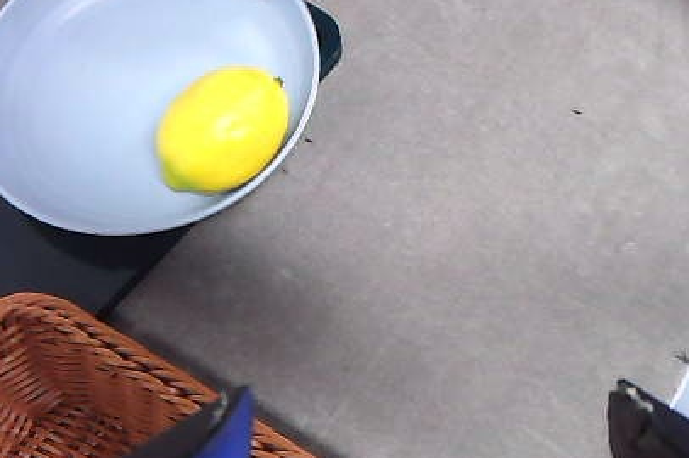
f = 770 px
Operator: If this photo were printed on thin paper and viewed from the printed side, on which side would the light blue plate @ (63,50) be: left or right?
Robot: left
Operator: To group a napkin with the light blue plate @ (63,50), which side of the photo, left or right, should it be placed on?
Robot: left
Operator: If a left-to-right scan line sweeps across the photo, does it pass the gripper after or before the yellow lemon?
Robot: after
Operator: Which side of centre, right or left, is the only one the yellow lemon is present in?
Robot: left
